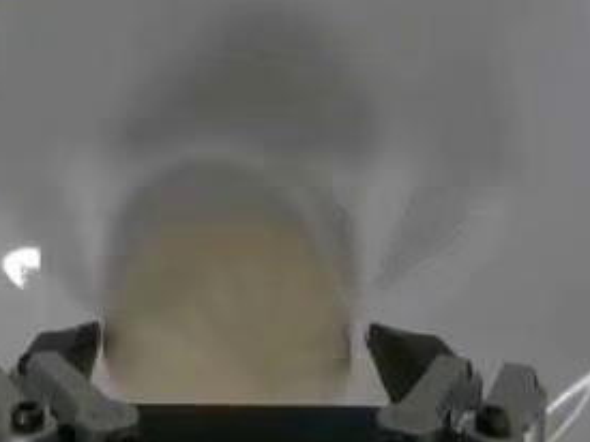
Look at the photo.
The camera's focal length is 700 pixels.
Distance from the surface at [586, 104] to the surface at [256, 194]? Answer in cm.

About 12.4cm.

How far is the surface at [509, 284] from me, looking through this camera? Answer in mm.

About 274mm.

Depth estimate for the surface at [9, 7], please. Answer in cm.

About 21.8cm.

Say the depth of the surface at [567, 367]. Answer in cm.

About 28.5cm.

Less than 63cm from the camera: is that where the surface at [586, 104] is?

Yes.

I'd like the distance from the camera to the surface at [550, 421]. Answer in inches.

About 11.3in.

